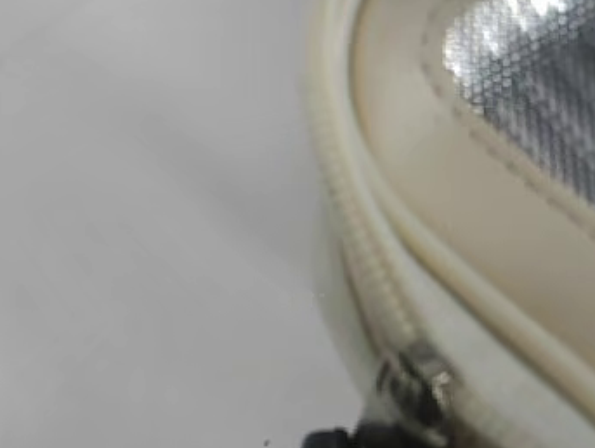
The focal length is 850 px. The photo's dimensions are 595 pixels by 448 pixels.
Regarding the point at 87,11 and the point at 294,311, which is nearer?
the point at 294,311

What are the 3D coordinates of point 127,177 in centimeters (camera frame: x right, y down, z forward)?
(-5.5, -1.5, 28.1)

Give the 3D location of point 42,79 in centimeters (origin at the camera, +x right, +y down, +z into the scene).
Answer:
(-8.9, -5.1, 31.0)

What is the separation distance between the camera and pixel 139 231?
0.27 meters

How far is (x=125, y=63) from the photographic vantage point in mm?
306

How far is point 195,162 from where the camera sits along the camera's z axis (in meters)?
0.28

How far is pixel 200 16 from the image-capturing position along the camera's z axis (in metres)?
0.31

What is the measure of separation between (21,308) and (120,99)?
7.9 cm

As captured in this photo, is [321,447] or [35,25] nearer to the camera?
[321,447]

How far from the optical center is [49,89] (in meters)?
0.31

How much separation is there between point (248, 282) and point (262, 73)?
0.08 metres

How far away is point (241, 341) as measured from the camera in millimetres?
244

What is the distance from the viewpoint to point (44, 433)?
242mm

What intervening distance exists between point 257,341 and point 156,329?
3.1cm

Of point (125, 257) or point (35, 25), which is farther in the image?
point (35, 25)

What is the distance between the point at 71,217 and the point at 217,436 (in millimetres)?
91

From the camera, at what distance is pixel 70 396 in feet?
0.81

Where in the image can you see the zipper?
(417, 388)
